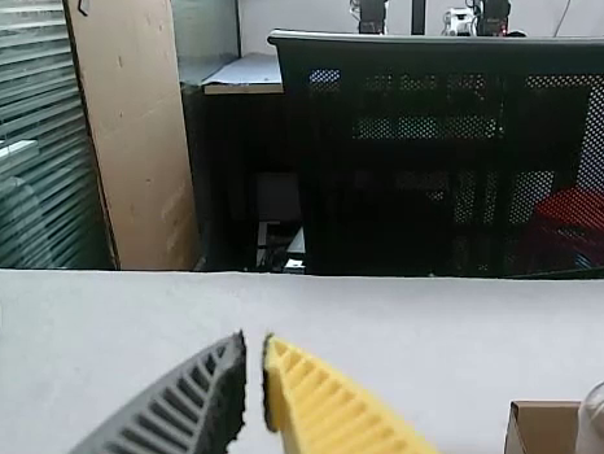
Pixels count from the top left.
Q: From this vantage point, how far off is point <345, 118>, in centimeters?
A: Around 68.0 centimeters.
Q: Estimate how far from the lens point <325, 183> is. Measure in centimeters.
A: Looks like 71.8 centimeters.
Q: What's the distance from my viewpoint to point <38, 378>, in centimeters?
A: Point <38, 378> sits about 39.6 centimeters away.
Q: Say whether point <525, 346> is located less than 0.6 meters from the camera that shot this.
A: Yes.
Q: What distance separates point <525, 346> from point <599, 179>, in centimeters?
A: Around 35.6 centimeters.
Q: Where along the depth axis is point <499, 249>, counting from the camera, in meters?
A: I'd estimate 0.739 meters.
